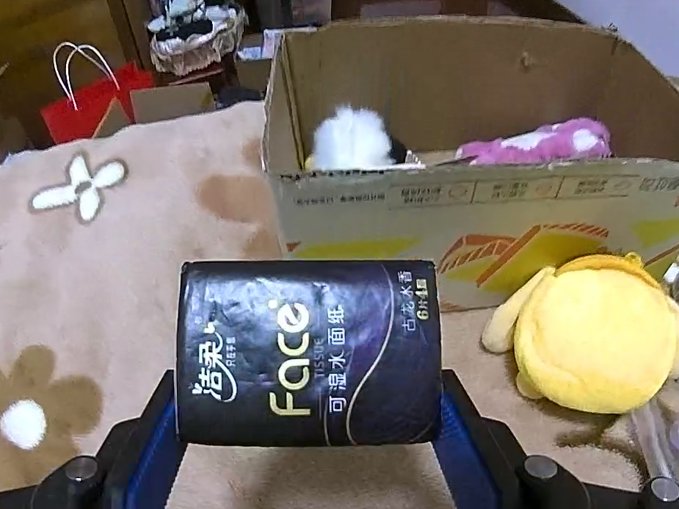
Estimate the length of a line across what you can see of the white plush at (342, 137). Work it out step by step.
True size ~ 4.8 cm
Opposite edges: (313, 138), (389, 136)
Size in pixels = sqrt((389 - 313)**2 + (138 - 136)**2) = 76 px
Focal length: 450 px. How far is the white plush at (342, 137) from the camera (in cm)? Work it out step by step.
Distance = focal length * true size / size in pixels = 450 * 4.8 / 76 = 28.4 cm
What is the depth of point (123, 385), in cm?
23.7
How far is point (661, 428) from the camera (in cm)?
18.2
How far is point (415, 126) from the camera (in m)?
0.308
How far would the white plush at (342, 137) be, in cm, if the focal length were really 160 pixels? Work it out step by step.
Distance = focal length * true size / size in pixels = 160 * 4.8 / 76 = 10.1 cm
